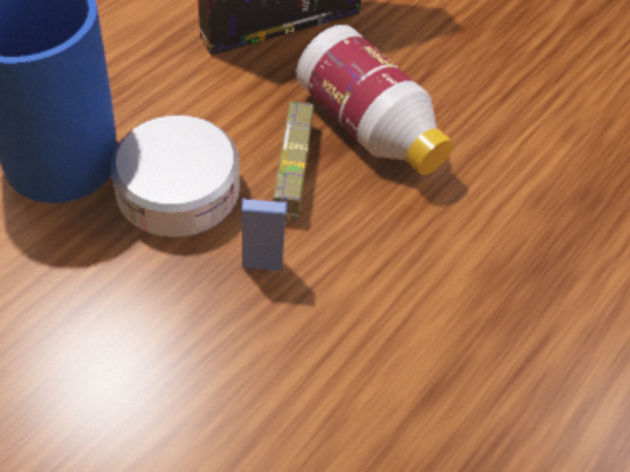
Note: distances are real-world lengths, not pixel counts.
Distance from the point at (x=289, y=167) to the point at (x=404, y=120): 8.2 centimeters
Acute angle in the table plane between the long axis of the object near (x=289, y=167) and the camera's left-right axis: 84°
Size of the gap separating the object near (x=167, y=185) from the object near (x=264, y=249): 2.9 centimeters
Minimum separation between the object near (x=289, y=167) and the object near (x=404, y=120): 0.6 centimeters
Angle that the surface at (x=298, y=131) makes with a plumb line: 90°
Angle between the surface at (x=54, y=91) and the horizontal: 89°
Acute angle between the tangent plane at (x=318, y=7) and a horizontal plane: 90°
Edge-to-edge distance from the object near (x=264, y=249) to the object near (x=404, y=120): 9.9 centimeters
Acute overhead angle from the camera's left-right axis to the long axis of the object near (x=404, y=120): 53°
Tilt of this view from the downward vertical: 36°
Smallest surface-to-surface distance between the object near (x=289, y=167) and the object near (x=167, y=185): 2.5 centimeters
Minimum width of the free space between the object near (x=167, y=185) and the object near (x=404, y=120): 7.7 centimeters
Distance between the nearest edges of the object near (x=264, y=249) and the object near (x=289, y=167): 3.3 centimeters
